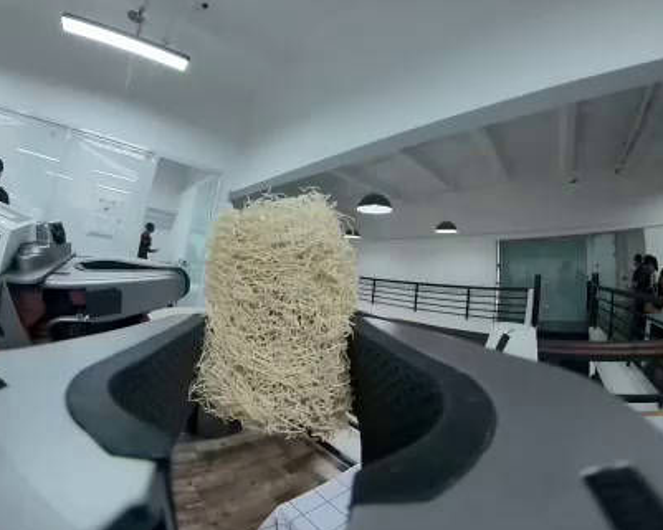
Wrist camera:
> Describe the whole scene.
A grey and black gripper holds a rectangular block of pale, tangled strands in a bright white indoor space. Behind it are glass partitions, black railings, dome-shaped hanging lamps and a few people in the background. Part of another grey machine is visible on the left, and a wood-look floor shows below.
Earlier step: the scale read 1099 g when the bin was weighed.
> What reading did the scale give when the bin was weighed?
1099 g
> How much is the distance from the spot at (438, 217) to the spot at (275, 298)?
~7.82 meters.
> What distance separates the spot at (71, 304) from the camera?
~0.11 meters.
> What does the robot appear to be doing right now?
It seems to be gripping a block of pale, stringy material and holding it up.
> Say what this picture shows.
A gripper is holding a block of pale, stringy material in a white room with railings, glass partitions and hanging lamps.
